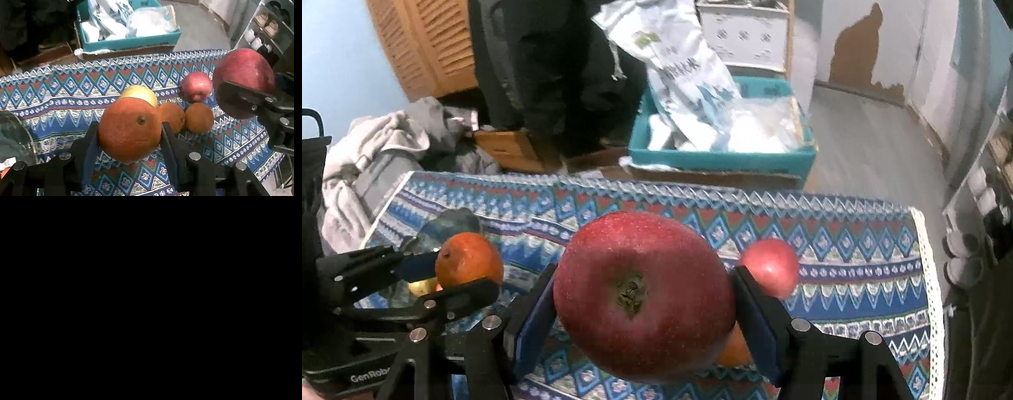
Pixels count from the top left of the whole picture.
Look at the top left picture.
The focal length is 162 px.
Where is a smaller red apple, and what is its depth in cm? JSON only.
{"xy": [197, 87], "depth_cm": 32.4}
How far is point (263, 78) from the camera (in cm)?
10.4
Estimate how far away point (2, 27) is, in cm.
37.5
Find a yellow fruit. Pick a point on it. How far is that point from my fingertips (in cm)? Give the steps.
Where the fingertips would meet: at (128, 125), depth ≈ 13.1 cm
Yellow fruit: at (138, 93), depth ≈ 28.5 cm
Ahead = object depth - fingertip depth = 28.5 - 13.1 = 15.4 cm
Right of the fingertips ≈ 1.8 cm
Down from the fingertips ≈ -1.8 cm
Distance = √(ahead² + right² + down²) = √(15.4² + 1.8² + (-1.8)²) = 15.6 cm
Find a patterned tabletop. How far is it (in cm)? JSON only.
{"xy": [66, 95], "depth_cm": 30.4}
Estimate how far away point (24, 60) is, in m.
0.692
